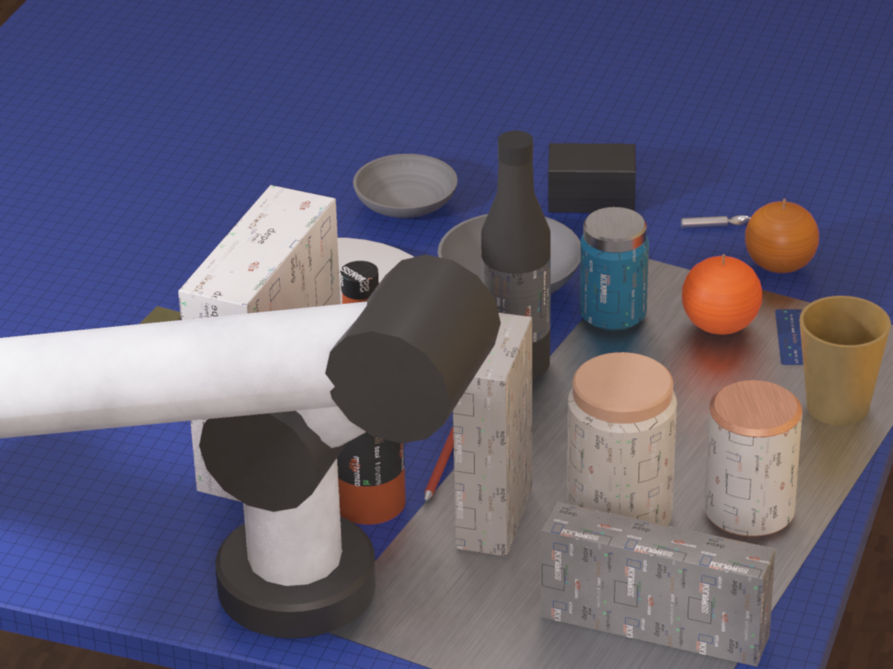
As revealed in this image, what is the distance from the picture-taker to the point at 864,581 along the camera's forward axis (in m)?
3.388

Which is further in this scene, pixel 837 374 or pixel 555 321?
pixel 555 321

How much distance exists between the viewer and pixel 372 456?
6.988ft

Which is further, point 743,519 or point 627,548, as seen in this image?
point 743,519

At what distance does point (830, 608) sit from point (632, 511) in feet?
0.571

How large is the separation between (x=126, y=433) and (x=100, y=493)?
0.084 m

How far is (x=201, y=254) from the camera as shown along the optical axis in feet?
8.221

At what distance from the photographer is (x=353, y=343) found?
6.132 ft

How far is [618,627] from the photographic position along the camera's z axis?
80.55 inches

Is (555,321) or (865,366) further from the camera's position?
(555,321)

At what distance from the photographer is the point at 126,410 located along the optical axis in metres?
1.924

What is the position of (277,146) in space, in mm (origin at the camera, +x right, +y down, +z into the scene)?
(-170, -190, 2666)

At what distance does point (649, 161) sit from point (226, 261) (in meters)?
0.640

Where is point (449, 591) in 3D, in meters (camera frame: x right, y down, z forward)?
(0.002, 0.204, 2.098)

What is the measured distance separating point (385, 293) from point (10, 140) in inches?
35.24

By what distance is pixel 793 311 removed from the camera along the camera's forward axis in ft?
7.898

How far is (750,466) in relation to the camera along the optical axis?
2.099m
